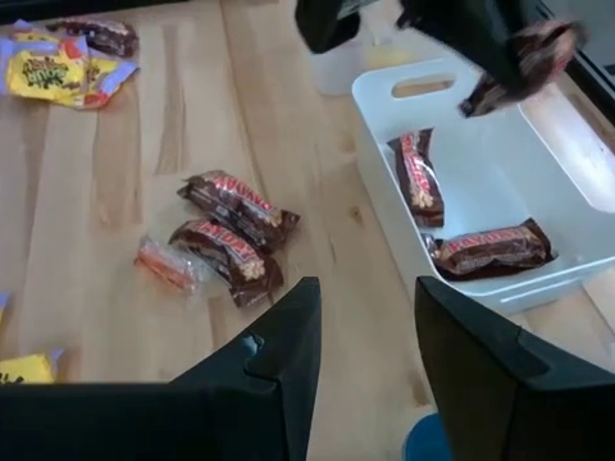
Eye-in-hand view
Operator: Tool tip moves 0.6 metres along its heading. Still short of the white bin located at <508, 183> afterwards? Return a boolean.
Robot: false
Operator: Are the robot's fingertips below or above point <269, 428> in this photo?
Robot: above
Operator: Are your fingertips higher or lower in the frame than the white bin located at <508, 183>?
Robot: lower
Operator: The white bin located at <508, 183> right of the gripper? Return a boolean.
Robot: true
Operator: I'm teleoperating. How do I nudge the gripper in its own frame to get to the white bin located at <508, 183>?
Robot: right: 0.135 metres, down: 0.035 metres, forward: 0.256 metres
